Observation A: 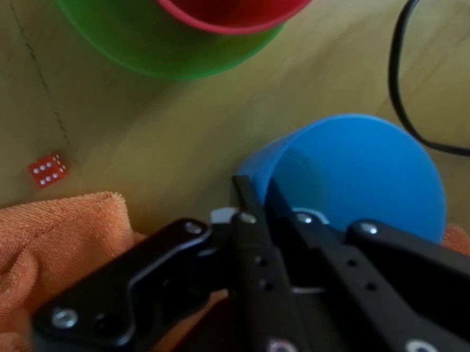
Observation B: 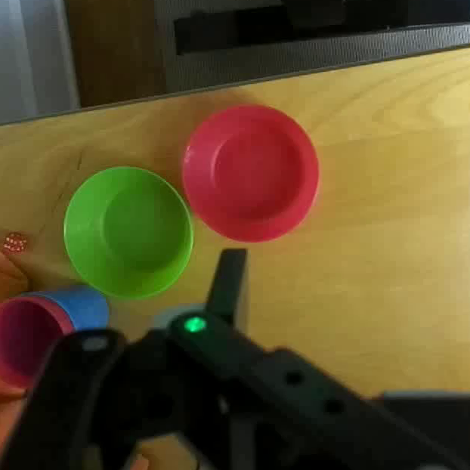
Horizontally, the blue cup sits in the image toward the left.
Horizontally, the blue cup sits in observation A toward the right.
